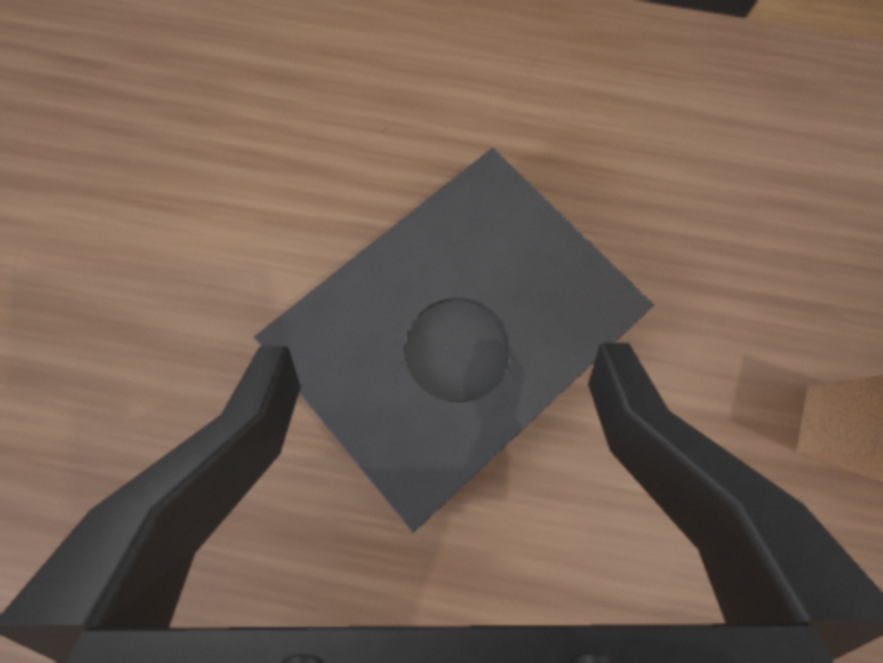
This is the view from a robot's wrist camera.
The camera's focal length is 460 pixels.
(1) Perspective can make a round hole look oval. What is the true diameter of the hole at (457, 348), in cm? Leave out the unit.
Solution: 3.4
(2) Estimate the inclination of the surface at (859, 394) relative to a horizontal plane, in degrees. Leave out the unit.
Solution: 90
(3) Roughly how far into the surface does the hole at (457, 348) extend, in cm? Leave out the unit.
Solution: 0.3
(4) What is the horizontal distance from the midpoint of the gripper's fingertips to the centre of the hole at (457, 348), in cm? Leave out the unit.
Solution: 1.3
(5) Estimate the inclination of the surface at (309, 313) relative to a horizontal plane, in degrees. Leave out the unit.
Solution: 0
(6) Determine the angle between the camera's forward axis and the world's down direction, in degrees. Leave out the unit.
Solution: 13
